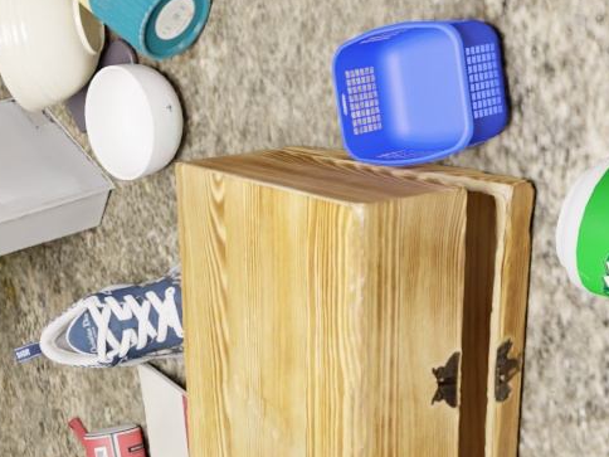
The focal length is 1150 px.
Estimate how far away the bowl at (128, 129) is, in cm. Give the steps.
Opposite edges: (134, 64), (134, 180)
True size across the line of sight ≈ 10.8 cm
Apparent size = 180 - 64 = 116 px
Depth = focal length · true size / apparent size = 1150 · 10.8 / 116 = 107.1 cm
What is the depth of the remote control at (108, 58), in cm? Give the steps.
Opposite edges: (129, 44), (71, 118)
True size across the line of sight ≈ 9.2 cm
Apparent size = √((129 - 71)² + (118 - 44)²) = 94 px
Depth = focal length · true size / apparent size = 1150 · 9.2 / 94 = 112.6 cm
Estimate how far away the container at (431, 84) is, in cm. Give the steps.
Opposite edges: (335, 91), (505, 91)
True size across the line of sight ≈ 12.1 cm
Apparent size = 505 - 335 = 170 px
Depth = focal length · true size / apparent size = 1150 · 12.1 / 170 = 81.9 cm
